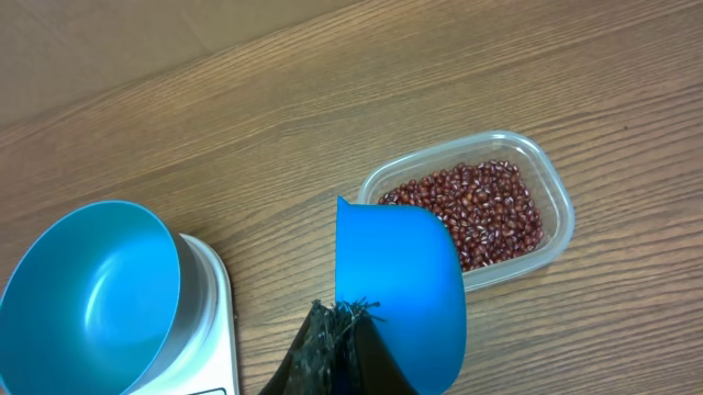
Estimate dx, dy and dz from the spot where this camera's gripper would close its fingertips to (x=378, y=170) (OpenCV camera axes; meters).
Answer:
(0.025, -0.056, 0.207)

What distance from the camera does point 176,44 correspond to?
1.544ft

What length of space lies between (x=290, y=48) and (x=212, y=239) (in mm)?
264

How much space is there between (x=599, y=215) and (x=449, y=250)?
0.29 metres

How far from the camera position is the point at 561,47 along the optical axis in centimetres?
39.0

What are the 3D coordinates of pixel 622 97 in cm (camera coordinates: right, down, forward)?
(27.7, -9.9, 35.7)

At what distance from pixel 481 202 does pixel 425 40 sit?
0.23 metres

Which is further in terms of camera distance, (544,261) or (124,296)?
(124,296)

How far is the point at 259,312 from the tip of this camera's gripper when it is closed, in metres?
0.29

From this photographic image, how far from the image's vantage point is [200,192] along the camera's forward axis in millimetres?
417

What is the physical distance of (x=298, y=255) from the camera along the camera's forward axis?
0.37 m

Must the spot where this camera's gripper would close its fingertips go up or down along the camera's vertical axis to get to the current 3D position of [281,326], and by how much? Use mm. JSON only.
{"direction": "down", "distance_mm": 92}

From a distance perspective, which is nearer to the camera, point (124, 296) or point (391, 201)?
point (391, 201)

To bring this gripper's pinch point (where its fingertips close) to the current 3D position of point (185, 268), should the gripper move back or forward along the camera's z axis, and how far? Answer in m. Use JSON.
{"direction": "forward", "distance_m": 0.188}

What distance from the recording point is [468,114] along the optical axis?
38.4cm

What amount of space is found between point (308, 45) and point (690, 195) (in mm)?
433

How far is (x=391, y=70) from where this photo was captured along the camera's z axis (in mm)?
424

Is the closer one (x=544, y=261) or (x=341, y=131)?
(x=544, y=261)

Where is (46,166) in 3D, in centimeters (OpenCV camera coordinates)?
(-41.2, -4.0, 48.2)

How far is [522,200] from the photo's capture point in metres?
0.30

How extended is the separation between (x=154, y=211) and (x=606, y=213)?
476mm

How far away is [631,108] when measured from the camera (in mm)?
352

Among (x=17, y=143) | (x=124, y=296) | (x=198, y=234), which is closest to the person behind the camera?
(x=124, y=296)

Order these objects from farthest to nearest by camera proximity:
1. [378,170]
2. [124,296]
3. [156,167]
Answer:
[156,167] > [124,296] > [378,170]

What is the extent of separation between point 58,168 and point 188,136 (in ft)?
0.63

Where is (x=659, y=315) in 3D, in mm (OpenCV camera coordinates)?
(253, 98, 288)

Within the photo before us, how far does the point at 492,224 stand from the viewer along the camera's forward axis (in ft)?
0.96
